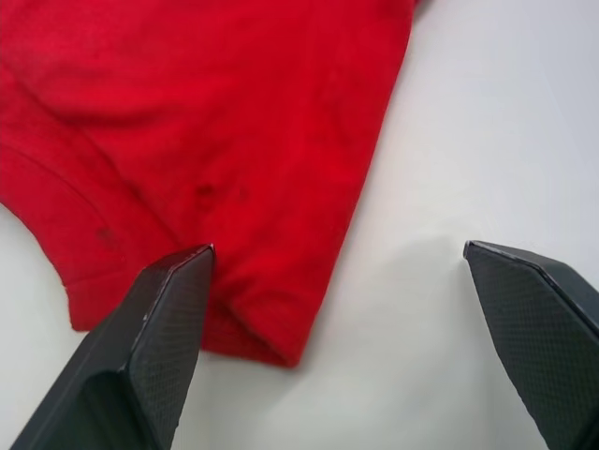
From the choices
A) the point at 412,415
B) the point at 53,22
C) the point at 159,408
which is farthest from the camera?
the point at 53,22

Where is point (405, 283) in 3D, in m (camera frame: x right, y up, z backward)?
(0.031, -0.017, -0.105)

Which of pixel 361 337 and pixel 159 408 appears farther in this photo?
pixel 361 337

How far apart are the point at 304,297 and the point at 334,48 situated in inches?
3.00

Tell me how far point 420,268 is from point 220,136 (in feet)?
0.231

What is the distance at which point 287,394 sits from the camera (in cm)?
10.0

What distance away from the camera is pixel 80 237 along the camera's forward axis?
10.4 centimetres

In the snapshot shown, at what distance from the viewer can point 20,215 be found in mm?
108

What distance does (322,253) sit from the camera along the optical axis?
0.319 feet

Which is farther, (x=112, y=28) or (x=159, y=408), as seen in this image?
(x=112, y=28)

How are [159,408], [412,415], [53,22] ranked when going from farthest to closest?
[53,22] → [412,415] → [159,408]

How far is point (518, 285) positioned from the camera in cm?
7.6

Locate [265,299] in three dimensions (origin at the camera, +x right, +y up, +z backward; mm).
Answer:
(-9, -19, -94)

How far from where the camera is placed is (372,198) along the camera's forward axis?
11.5 centimetres

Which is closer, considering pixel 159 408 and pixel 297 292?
pixel 159 408

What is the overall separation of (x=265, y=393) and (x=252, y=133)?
0.243ft

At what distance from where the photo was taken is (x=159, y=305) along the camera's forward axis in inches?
2.59

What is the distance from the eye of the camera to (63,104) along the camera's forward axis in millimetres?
116

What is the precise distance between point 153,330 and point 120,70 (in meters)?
0.094

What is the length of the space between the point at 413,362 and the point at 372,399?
0.015m

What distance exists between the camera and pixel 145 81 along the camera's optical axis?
11.7 centimetres

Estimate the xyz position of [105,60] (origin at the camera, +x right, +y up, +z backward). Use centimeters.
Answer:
(-6.3, 5.3, -12.0)

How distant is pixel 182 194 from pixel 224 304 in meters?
0.034
